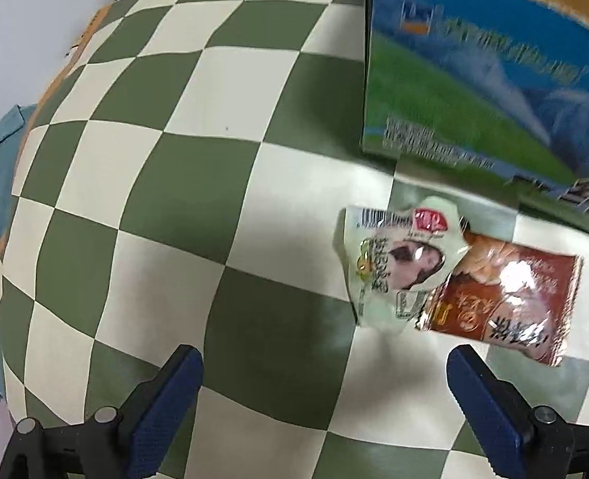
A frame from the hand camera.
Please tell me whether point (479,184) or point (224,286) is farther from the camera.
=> point (224,286)
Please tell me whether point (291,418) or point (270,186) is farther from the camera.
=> point (270,186)
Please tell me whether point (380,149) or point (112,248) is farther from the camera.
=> point (112,248)
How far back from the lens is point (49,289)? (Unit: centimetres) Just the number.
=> 20.6
